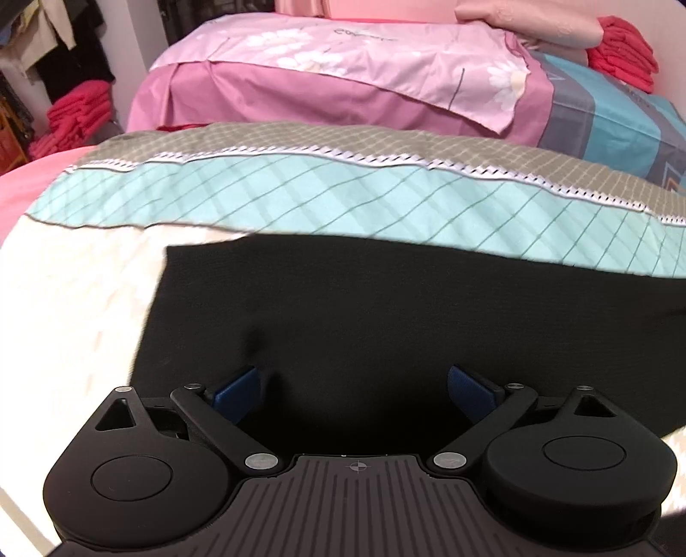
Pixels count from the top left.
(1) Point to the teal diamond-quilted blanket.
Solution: (343, 202)
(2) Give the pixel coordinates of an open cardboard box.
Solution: I can't spot any open cardboard box.
